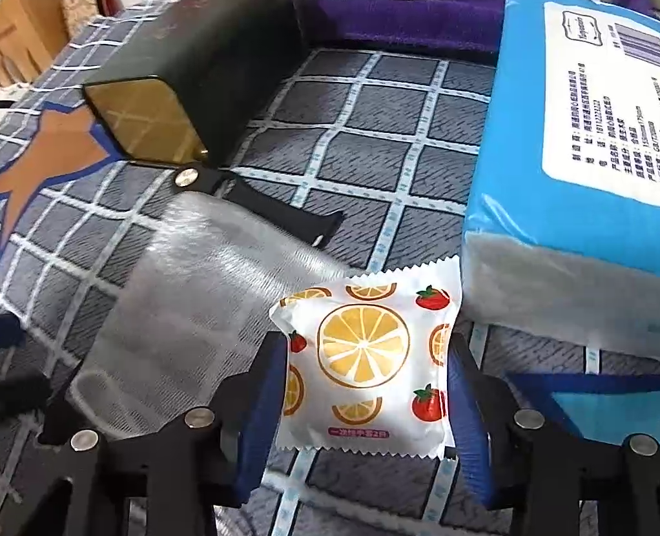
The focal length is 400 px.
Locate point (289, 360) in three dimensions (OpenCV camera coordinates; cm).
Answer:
(-1.3, 2.9, 12.1)

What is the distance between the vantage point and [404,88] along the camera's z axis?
0.644 feet

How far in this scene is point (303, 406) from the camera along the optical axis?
11.8 cm

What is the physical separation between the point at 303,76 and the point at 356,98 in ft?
0.141

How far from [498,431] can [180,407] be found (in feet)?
0.359

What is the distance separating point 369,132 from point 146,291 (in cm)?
12.7

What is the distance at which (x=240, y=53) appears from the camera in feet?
0.579

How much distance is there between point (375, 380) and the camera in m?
0.111

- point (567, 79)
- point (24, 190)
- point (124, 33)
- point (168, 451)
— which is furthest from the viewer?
point (124, 33)

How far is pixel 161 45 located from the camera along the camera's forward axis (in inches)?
6.21

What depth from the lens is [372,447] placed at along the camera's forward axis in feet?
0.367

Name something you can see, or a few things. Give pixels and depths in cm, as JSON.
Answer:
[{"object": "fruit-print packet", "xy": [365, 373], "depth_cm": 11.2}]

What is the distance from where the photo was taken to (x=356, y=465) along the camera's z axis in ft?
0.369

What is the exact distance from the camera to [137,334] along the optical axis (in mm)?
151

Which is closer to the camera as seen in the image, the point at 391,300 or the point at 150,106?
the point at 391,300

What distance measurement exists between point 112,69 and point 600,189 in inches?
8.25

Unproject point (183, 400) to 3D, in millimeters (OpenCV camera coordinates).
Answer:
(-54, 49, 134)

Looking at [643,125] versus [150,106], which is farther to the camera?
[150,106]
